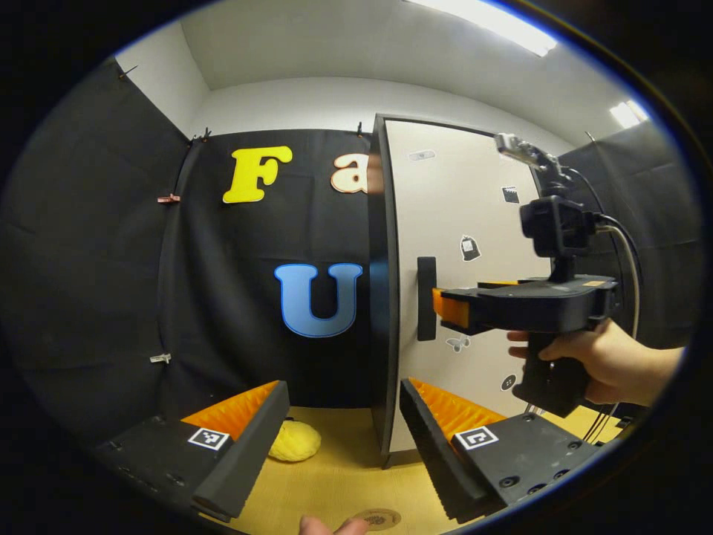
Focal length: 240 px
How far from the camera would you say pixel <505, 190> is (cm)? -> 42.3
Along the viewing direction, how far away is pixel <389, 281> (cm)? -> 39.9
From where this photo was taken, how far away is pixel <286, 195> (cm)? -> 85.9
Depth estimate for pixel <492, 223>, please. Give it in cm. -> 41.6
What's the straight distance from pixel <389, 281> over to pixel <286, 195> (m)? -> 0.662
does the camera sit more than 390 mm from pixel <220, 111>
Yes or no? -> yes
